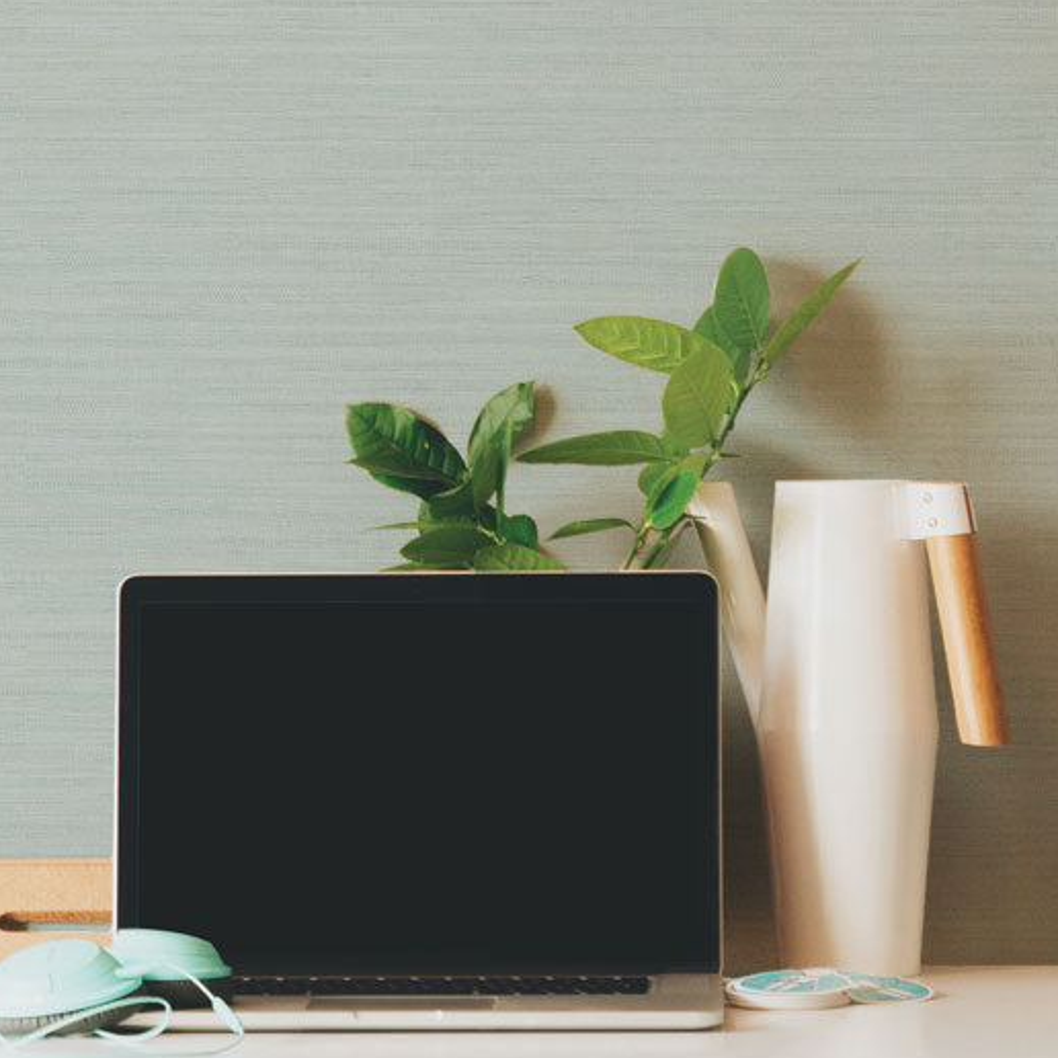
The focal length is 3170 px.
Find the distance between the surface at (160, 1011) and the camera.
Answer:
5.4 ft
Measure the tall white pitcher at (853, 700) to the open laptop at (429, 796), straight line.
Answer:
0.8 ft
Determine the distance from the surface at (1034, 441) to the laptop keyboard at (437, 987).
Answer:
1.7 ft
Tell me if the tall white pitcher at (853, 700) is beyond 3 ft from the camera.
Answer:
yes
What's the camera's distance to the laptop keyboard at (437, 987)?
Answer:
5.5 ft
